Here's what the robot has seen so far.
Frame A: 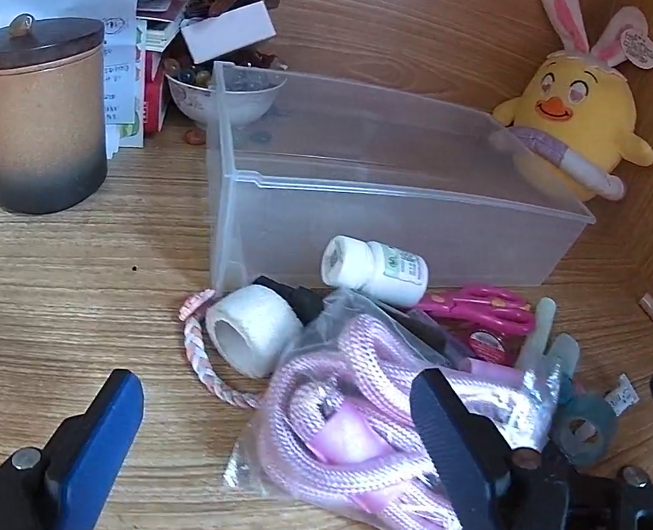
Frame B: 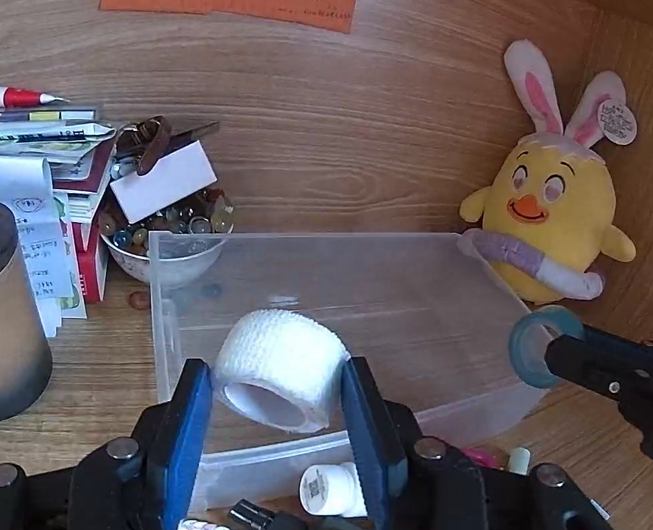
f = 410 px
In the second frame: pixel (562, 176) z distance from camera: 35.6cm
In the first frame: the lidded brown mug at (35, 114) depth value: 17.5cm
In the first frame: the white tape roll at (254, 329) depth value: 16.6cm
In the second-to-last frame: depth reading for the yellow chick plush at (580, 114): 35.3cm
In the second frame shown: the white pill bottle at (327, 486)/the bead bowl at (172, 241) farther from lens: the bead bowl
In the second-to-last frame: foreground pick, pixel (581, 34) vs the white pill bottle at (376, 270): the white pill bottle at (376, 270)
